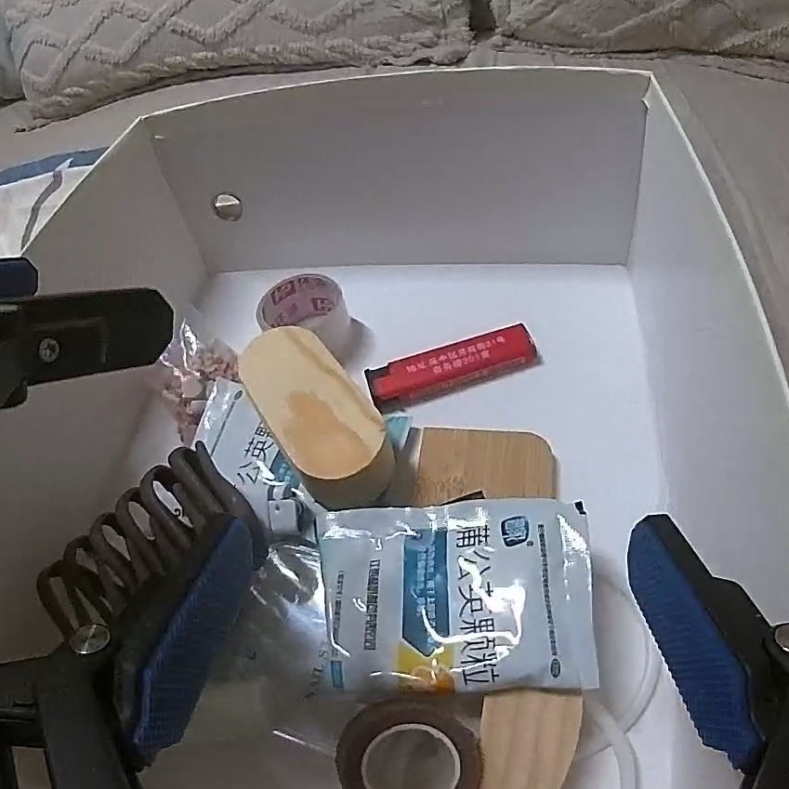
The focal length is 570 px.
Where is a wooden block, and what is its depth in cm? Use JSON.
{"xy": [314, 416], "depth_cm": 21.2}
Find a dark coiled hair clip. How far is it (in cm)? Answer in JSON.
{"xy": [130, 549], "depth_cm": 17.4}
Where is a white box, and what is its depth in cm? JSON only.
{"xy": [727, 325], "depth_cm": 14.6}
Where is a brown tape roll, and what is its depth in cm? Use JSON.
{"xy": [410, 763], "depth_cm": 13.7}
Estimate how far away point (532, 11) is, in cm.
52.1
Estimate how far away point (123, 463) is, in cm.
25.0
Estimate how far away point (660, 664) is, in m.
0.174
